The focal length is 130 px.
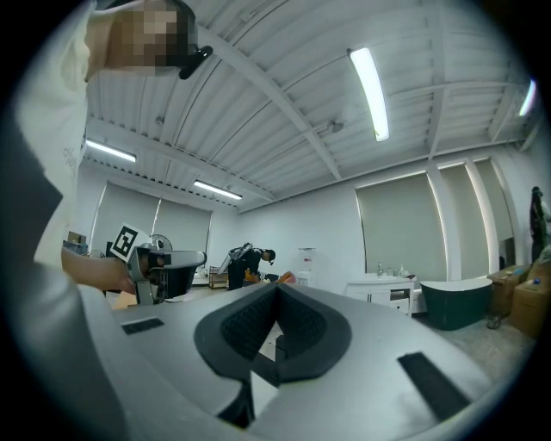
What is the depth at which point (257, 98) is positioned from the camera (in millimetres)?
1271

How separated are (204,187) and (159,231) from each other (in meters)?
2.267

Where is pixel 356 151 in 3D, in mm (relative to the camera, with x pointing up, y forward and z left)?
(1227, 2030, -1537)

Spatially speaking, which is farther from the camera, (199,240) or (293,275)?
(199,240)

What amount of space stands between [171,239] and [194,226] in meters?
0.866

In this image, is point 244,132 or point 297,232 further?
point 297,232

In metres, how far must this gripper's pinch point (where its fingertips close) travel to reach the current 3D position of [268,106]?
1.966

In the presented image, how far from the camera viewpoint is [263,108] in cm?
140.9

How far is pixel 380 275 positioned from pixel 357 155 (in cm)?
226.4

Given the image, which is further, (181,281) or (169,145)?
(169,145)

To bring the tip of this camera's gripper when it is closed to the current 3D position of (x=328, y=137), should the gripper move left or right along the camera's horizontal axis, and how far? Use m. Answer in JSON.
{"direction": "right", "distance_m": 0.888}

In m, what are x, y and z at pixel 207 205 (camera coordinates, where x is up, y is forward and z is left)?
(0.414, 4.361, 2.391)

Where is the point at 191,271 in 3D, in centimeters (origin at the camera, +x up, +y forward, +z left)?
(-11.2, 22.6, 16.8)

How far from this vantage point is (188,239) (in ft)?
12.456

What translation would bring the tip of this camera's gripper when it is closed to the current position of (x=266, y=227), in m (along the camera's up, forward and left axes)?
(-0.295, 4.001, 0.247)

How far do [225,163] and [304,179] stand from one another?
1.890 meters

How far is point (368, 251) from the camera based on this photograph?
7.212 ft

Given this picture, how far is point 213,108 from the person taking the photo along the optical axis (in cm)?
135.5

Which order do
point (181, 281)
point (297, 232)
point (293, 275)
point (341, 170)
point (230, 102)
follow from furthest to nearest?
point (297, 232) → point (341, 170) → point (293, 275) → point (230, 102) → point (181, 281)

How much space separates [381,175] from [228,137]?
313.9 centimetres

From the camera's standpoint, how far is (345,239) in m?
2.533

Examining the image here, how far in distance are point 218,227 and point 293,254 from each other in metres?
2.931

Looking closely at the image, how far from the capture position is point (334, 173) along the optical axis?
244.2 centimetres

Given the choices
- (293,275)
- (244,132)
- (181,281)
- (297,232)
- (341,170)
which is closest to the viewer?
(181,281)

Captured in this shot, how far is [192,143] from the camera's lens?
6.253ft

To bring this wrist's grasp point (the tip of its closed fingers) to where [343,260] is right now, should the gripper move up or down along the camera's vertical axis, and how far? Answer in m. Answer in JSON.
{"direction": "down", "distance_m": 0.859}

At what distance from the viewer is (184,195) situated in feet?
12.226
